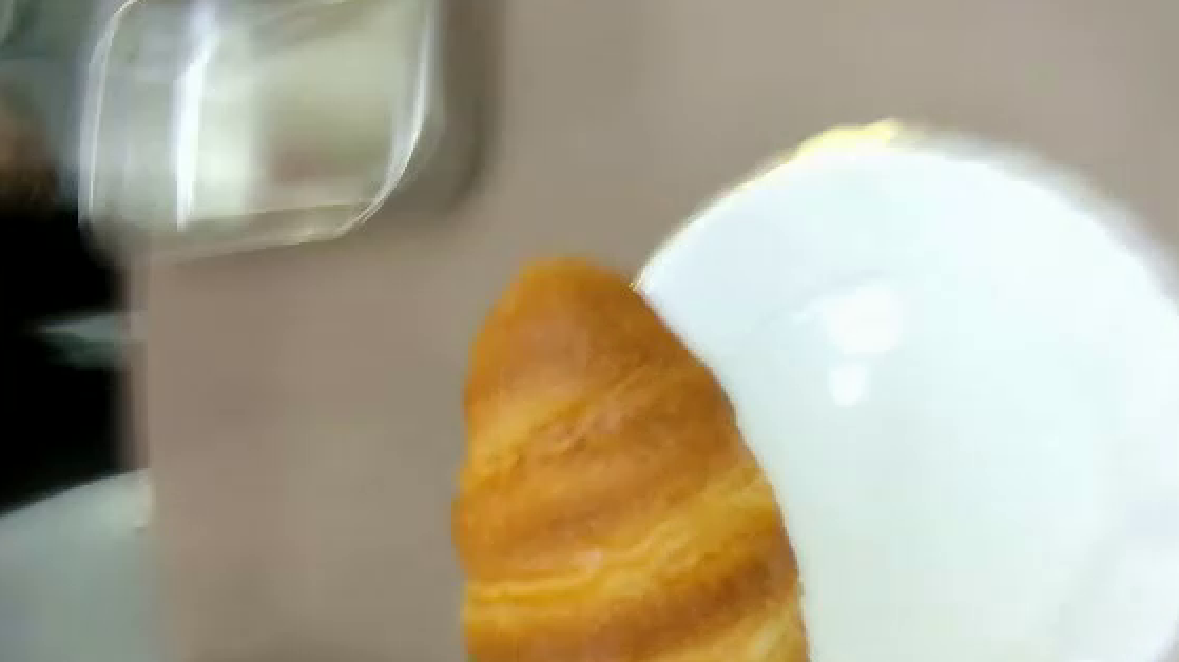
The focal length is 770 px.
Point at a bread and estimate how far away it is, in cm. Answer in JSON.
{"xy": [635, 635], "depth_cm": 9.5}
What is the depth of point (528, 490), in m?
0.099
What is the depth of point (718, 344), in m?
0.251
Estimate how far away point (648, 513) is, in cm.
9.8
